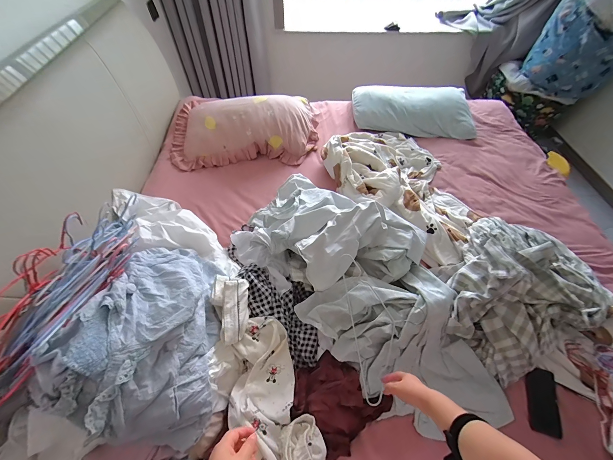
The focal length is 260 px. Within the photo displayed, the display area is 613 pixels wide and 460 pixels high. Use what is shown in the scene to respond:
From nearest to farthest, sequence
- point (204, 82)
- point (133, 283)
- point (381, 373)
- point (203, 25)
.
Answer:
point (133, 283) < point (381, 373) < point (203, 25) < point (204, 82)

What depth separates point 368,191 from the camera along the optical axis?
1.045 meters

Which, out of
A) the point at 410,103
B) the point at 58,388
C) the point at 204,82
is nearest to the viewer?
the point at 58,388

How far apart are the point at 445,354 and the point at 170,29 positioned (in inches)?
98.01

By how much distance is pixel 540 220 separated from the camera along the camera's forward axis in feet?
3.687

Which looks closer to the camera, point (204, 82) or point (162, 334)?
point (162, 334)

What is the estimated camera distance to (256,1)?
1.815 meters

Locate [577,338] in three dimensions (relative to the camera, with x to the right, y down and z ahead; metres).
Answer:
(0.853, 0.341, 0.817)

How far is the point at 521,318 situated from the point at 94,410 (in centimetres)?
103.4

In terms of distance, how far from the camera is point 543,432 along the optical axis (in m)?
0.687

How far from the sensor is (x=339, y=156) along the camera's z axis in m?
1.129

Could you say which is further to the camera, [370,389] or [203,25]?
[203,25]

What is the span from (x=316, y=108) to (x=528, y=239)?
1.244 meters

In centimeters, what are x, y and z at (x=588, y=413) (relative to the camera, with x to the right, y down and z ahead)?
(77.6, 50.6, 71.6)

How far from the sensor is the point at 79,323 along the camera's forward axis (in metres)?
0.538

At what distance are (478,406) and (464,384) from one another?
0.193ft

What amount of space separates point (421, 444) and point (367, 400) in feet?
0.536

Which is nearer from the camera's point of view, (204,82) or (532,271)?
(532,271)

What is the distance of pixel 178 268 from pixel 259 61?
1.983m

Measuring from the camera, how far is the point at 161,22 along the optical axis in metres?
1.803

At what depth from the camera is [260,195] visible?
3.815 feet

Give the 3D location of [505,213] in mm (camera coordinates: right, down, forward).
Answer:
(867, -73, 1134)

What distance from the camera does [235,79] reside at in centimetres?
214.1
